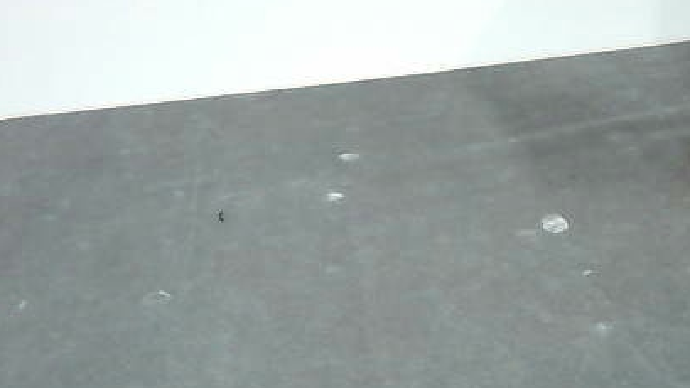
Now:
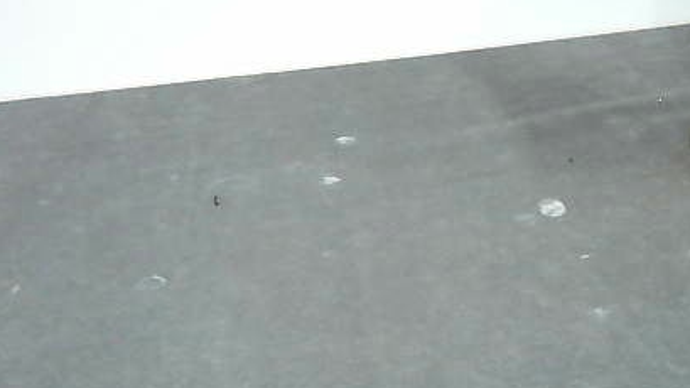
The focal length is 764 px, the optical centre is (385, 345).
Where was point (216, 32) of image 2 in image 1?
[222, 50]
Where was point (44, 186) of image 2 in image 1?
[51, 202]
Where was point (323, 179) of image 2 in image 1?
[327, 195]
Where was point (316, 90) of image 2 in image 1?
[320, 107]
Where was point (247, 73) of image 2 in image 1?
[252, 90]
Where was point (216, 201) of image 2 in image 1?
[221, 217]
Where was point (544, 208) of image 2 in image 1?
[546, 224]
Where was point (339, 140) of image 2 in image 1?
[343, 157]
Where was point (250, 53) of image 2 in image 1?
[255, 70]
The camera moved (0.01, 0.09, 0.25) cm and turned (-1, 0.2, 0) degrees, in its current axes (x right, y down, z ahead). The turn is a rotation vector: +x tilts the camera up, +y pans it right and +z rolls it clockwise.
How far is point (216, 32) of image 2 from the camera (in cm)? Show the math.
In image 1: (222, 50)
Lens distortion: small
With the camera's turn undone = (222, 50) rotated by (1, -0.2, 0) degrees = (218, 34)
Disparity in x = 218 - 216 = 2 px, too small to triangulate
Depth ≈ 68.3 cm
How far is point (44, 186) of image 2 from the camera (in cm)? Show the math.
In image 1: (51, 202)
Lens distortion: small
With the camera's turn undone = (51, 202) rotated by (1, -0.2, 0) degrees = (47, 188)
Disparity in x = 47 - 44 = 3 px, too small to triangulate
Depth ≈ 52.4 cm
